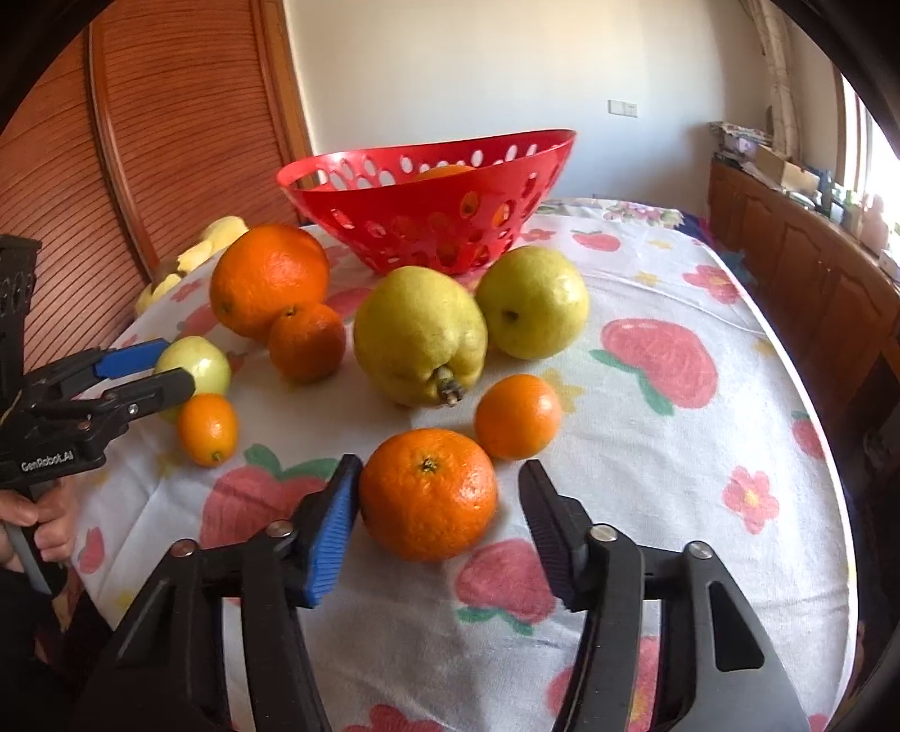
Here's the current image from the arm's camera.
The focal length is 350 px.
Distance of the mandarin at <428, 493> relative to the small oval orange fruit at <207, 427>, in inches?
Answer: 4.6
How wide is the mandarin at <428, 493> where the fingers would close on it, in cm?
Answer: 4.4
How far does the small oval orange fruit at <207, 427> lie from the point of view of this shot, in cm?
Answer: 13.7
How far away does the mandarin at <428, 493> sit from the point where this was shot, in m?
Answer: 0.095
